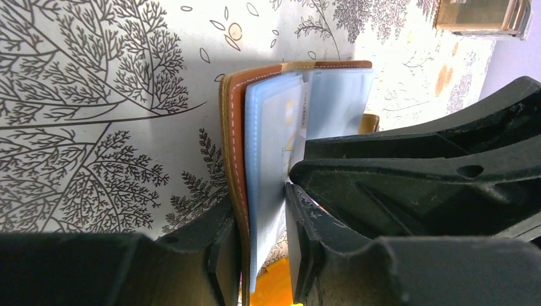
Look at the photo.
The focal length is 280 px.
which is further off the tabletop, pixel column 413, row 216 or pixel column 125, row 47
pixel column 413, row 216
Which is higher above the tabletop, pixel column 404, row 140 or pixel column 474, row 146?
pixel column 474, row 146
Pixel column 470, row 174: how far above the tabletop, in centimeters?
9.4 centimeters
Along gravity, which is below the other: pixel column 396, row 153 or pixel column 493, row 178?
pixel column 396, row 153
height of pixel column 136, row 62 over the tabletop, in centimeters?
0.0 centimeters
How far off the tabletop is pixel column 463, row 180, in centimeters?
9.3 centimeters
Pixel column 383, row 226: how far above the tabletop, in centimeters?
6.7 centimeters
